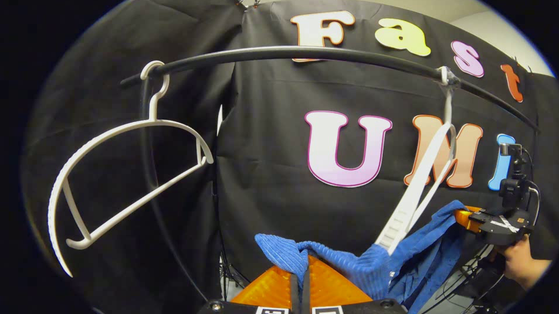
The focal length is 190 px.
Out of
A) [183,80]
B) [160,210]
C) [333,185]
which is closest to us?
[160,210]

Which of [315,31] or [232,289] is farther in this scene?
[232,289]

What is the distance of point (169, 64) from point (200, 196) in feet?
2.160

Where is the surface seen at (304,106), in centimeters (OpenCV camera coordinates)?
(9.2, -22.3, 70.3)

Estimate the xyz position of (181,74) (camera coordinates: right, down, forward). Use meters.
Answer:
(-0.310, -0.298, 0.474)

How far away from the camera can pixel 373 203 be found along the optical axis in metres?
0.636

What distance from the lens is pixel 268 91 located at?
0.724 meters

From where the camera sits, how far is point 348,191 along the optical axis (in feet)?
2.186

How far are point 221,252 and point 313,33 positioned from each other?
1.297m

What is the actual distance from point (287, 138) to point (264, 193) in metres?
0.269

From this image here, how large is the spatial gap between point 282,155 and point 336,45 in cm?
56.6

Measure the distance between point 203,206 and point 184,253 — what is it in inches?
10.11

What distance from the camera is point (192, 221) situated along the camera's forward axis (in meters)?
0.678

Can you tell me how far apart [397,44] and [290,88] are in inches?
19.83

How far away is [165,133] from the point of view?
503mm

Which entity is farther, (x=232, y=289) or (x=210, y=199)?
(x=232, y=289)

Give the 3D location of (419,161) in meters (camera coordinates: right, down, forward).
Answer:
(0.510, 0.009, 0.548)

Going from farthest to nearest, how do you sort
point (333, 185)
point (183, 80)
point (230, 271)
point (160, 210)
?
point (230, 271), point (333, 185), point (183, 80), point (160, 210)

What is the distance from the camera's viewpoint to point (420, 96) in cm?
51.9

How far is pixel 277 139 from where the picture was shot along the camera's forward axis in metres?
0.732

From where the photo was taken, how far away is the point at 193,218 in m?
0.688

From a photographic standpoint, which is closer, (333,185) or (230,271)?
(333,185)

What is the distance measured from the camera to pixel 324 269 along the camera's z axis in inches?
4.06
